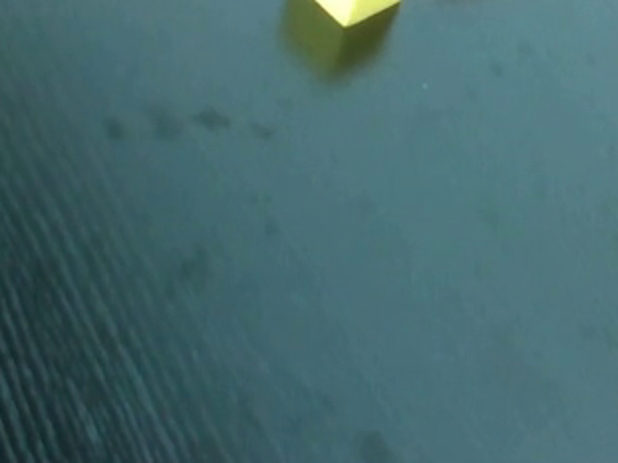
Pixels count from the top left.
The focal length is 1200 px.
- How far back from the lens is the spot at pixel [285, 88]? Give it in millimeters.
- Roughly 484 mm from the viewpoint.
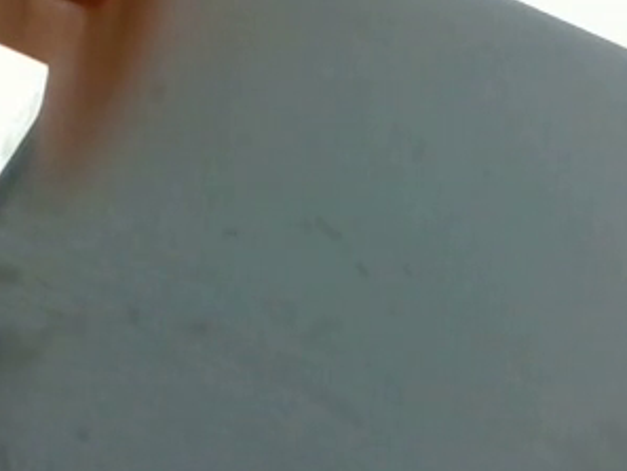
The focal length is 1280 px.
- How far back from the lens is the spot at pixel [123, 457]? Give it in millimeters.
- Roughly 437 mm from the viewpoint.
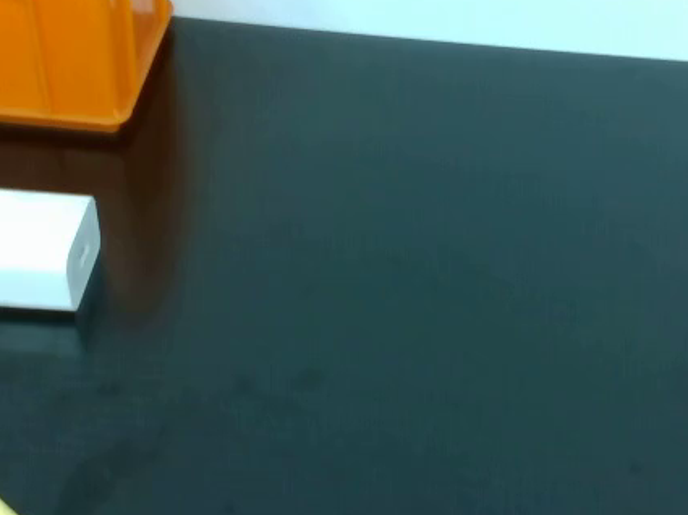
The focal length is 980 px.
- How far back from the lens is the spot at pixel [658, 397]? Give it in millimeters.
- Roughly 396 mm from the viewpoint.
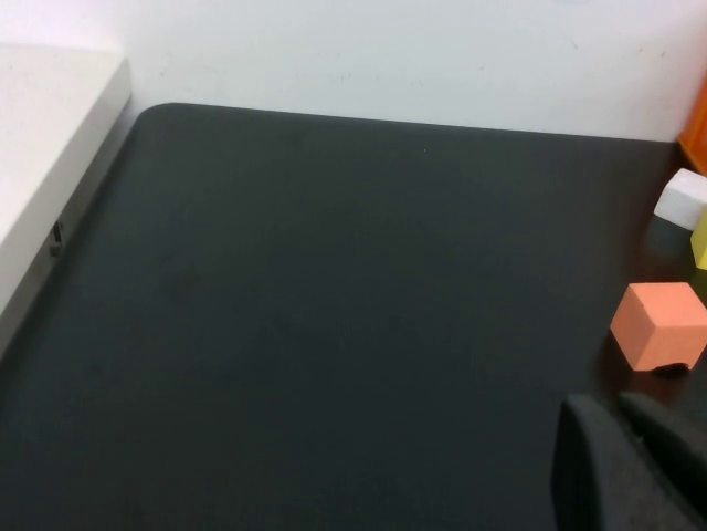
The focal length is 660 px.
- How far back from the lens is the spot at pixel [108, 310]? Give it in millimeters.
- Roughly 403 mm from the viewpoint.
